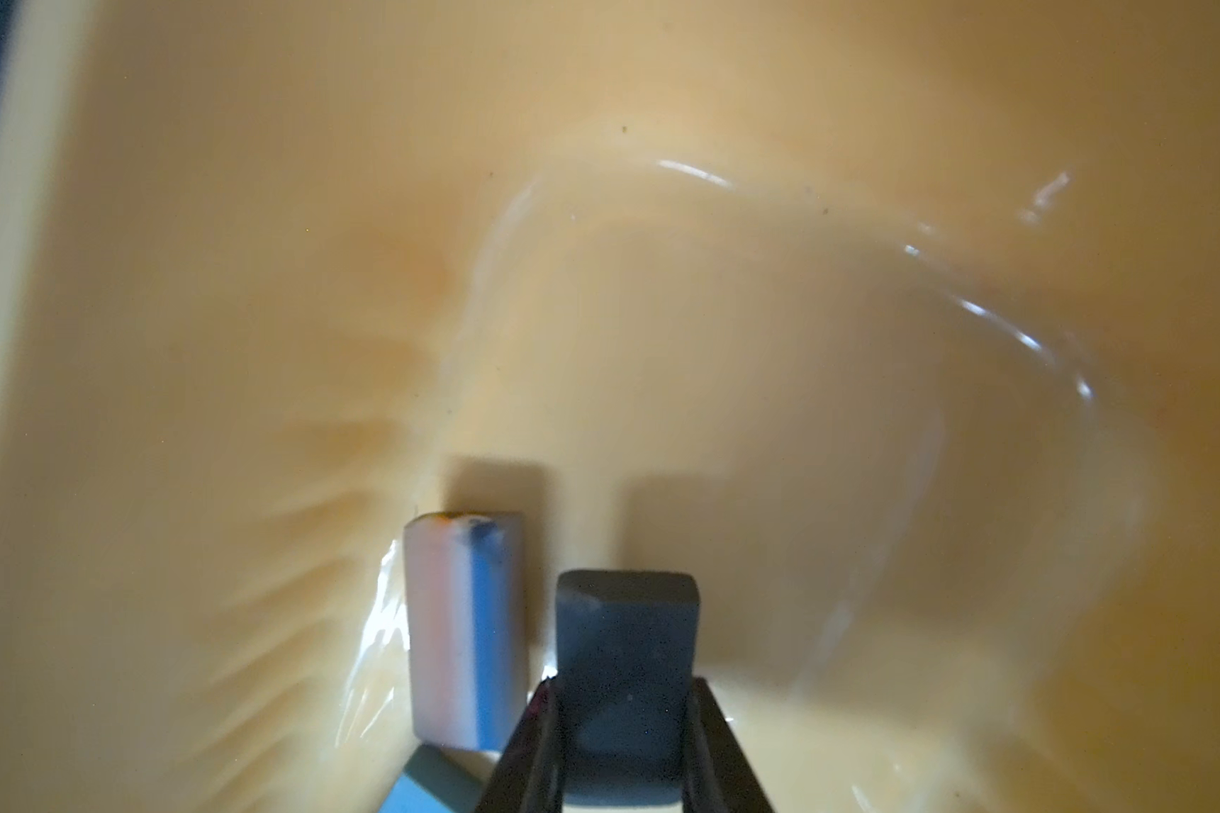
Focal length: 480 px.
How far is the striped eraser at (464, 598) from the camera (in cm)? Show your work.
Actual span ~ 4.5 cm
Edge pixels: (461, 513), (471, 749)
Span in the image = sqrt((471 - 461)**2 + (749 - 513)**2) = 236 px
Distance = focal length * actual span / span in the image = 480 * 4.5 / 236 = 9.2 cm
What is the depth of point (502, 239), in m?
0.091
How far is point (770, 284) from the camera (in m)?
0.092
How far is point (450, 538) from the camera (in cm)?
9.2
